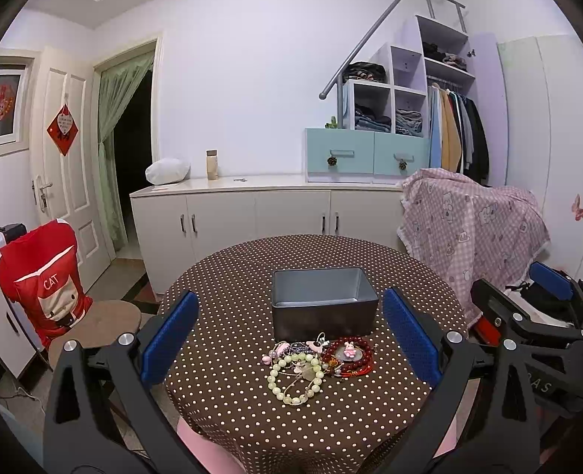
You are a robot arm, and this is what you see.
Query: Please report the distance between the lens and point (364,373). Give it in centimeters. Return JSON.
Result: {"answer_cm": 24.1}
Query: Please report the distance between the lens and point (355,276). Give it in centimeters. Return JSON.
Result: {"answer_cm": 36.9}
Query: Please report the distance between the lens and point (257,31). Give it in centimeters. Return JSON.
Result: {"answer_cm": 112.9}
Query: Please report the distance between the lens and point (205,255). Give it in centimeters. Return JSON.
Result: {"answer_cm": 123.6}
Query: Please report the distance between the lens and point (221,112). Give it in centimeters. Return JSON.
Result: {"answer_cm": 136.5}
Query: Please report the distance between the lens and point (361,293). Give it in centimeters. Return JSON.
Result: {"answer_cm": 35.4}
